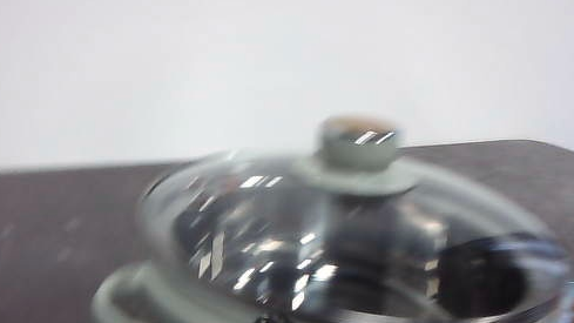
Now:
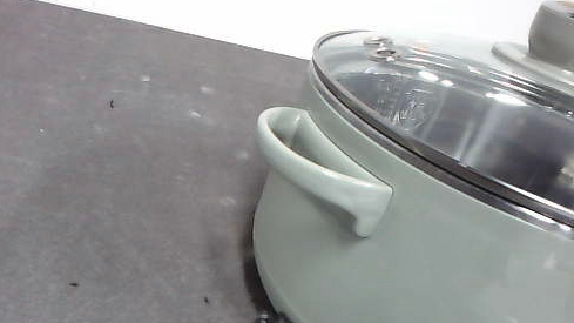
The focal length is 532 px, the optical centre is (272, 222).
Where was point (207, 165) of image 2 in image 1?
[85, 307]
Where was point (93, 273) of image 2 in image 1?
out of view
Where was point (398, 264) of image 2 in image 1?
out of view
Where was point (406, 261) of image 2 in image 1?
out of view
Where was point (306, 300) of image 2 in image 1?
out of view
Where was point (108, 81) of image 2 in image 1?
out of view
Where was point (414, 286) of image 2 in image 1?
out of view
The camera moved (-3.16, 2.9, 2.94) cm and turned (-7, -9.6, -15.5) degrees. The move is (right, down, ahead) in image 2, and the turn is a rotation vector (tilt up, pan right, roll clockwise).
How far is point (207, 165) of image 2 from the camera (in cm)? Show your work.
In image 1: (85, 307)
Lens distortion: small
With the camera's turn undone = (85, 307) rotated by (7, 9.6, 15.5) degrees = (174, 201)
Parallax in y = 201 - 165 = 36 px
Pixels from centre = 201 - 222 = -21 px
Depth = (focal length * move down - pixels from centre * move ahead) / parallax = (532 * 2.9 - (-21) * 2.94) / 36 = (1542.8 - (-61.74)) / 36 = 1604.54 / 36 = 44.6 cm
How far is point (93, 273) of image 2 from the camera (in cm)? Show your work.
In image 1: out of view, so can't triangulate
Estimated depth: about 30.5 cm
